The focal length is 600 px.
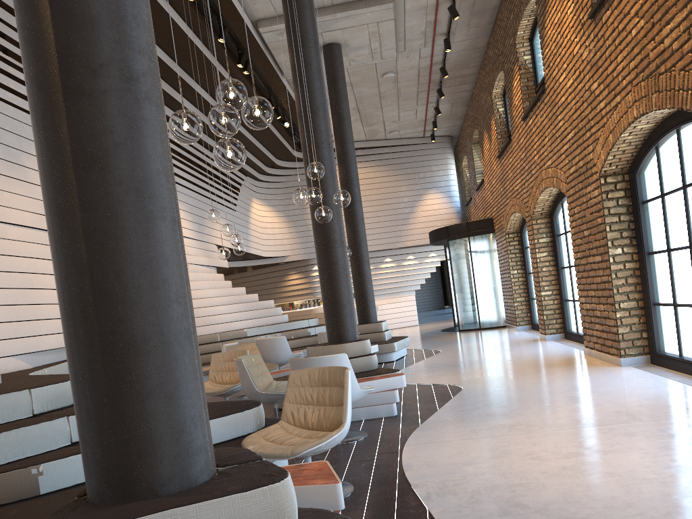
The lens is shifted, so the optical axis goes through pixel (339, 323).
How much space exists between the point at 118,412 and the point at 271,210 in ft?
57.9

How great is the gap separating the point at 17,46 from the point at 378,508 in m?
7.38

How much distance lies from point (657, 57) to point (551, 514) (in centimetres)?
419

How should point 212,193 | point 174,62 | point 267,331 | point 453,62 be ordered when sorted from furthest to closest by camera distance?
point 212,193 → point 453,62 → point 267,331 → point 174,62

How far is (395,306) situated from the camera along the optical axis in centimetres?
2102

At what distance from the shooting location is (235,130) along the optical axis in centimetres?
305

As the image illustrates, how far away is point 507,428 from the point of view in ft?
15.6

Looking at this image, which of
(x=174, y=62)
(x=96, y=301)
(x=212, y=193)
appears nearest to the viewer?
(x=96, y=301)

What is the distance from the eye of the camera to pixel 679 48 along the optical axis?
4.67m

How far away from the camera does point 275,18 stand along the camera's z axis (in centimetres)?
1015

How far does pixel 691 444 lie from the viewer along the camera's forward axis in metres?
3.73

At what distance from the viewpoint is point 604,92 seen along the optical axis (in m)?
6.34

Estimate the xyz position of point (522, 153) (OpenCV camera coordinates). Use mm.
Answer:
(3285, -3057, 10699)

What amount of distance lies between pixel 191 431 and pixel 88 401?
11.5 inches

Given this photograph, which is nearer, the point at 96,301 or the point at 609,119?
the point at 96,301

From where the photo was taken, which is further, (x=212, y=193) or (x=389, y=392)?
(x=212, y=193)

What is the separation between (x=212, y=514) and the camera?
156 cm

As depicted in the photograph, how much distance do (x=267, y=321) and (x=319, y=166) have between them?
24.4 feet

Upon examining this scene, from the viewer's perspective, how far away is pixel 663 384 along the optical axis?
5605 millimetres

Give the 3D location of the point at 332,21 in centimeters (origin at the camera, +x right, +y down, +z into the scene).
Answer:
(-12, -523, 1031)

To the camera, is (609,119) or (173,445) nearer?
(173,445)

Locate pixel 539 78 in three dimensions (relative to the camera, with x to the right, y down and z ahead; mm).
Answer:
(3344, -4101, 9937)

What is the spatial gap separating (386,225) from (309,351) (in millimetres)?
12997
